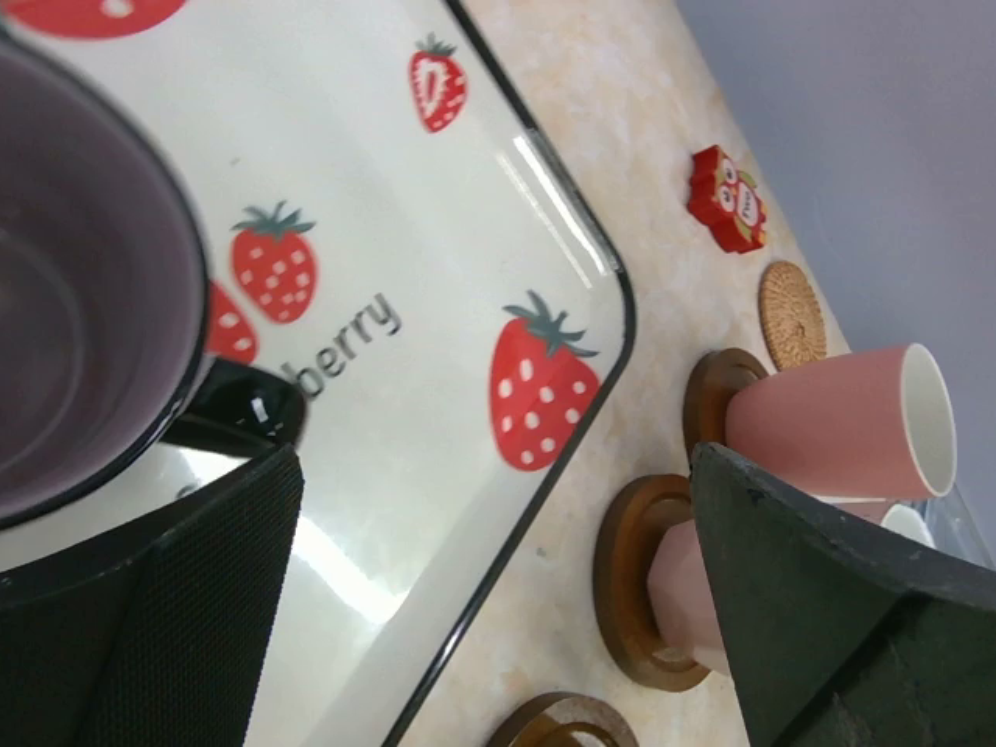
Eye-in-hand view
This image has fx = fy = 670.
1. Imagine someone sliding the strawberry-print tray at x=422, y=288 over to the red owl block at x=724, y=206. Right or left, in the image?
right
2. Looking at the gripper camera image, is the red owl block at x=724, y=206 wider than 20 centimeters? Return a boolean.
False
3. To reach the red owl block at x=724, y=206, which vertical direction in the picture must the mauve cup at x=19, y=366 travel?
up
